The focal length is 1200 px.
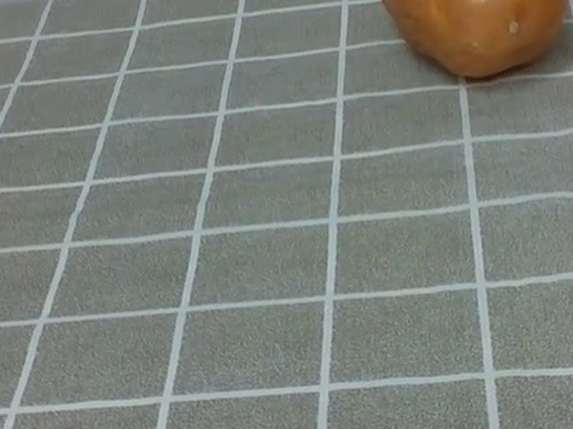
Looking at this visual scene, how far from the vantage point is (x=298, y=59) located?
0.477 metres

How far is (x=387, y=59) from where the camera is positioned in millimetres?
466

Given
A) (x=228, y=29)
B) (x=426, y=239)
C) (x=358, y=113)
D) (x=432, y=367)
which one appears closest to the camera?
(x=432, y=367)

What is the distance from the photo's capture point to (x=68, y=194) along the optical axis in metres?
0.427

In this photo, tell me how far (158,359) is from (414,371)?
76 millimetres

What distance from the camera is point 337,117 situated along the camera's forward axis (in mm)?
438

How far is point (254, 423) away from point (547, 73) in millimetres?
189

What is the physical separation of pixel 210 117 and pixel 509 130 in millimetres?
112

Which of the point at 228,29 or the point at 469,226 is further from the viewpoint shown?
the point at 228,29

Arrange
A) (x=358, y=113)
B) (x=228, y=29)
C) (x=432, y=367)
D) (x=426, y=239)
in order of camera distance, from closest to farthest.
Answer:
1. (x=432, y=367)
2. (x=426, y=239)
3. (x=358, y=113)
4. (x=228, y=29)

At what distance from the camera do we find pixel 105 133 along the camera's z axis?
17.93 inches

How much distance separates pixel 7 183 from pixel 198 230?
86 millimetres

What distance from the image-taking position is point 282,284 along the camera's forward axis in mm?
368

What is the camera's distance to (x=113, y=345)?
358 millimetres

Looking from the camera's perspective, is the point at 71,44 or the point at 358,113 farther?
the point at 71,44

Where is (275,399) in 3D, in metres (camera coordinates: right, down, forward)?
(-0.003, 0.051, 0.330)

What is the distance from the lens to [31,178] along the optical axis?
438 mm

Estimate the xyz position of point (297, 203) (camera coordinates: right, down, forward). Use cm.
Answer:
(0.4, -0.4, 40.0)

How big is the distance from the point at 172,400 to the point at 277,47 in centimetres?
19.6

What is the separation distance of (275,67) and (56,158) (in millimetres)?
93

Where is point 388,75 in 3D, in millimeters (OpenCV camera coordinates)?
(39, -53, 455)

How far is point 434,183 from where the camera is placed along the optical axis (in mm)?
397
